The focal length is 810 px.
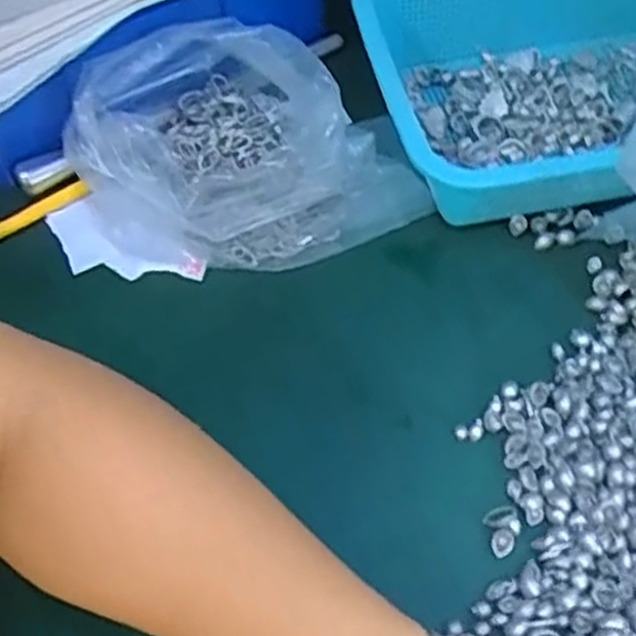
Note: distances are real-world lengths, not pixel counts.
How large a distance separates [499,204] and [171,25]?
22.3 cm

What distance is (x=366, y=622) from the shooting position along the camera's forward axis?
0.304 m

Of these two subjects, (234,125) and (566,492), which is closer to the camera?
(566,492)

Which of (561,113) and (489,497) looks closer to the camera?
(489,497)

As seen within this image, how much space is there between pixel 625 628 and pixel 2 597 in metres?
0.280

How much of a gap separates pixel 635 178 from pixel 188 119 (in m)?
0.275

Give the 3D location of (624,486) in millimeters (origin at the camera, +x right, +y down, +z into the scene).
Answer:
(149, 82, 385)

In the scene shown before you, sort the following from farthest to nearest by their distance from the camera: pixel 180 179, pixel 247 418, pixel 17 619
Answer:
pixel 180 179
pixel 247 418
pixel 17 619

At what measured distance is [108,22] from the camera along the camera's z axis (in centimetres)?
45.4

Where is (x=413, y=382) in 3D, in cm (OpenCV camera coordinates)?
(5.3, 3.6, 44.3)

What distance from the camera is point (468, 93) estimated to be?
0.538 m

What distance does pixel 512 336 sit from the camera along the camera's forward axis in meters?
0.451

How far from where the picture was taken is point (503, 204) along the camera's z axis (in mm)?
479

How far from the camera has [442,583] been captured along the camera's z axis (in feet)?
1.228

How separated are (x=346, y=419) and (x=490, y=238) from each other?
0.147m

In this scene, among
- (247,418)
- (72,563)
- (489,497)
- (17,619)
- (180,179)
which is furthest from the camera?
(180,179)

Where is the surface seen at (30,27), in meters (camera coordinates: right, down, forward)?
(-0.154, -0.155, 0.440)

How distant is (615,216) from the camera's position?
47.4 cm

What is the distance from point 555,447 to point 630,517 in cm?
4.9

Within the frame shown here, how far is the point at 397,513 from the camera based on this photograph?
15.62 inches

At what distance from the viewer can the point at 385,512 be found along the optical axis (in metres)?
0.398

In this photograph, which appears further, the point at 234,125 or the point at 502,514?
the point at 234,125

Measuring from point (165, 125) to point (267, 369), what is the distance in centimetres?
17.9
